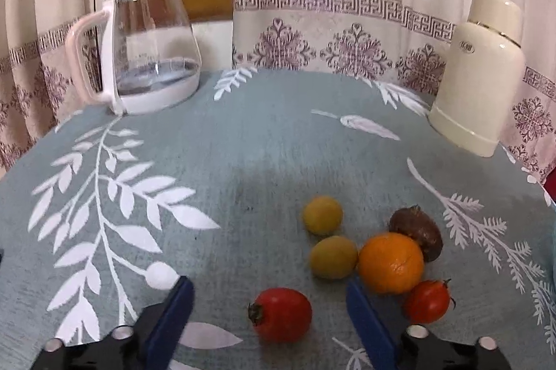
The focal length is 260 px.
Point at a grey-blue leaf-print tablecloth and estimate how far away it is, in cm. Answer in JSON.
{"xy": [228, 173], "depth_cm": 21.6}
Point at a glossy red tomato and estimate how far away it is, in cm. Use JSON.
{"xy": [281, 319], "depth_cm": 11.1}
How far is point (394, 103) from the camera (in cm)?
36.0
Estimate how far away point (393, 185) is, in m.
0.21
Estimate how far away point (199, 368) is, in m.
0.11
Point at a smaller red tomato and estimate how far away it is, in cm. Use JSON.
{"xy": [427, 302], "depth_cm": 11.6}
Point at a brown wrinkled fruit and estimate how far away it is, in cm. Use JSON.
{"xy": [415, 233], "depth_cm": 13.8}
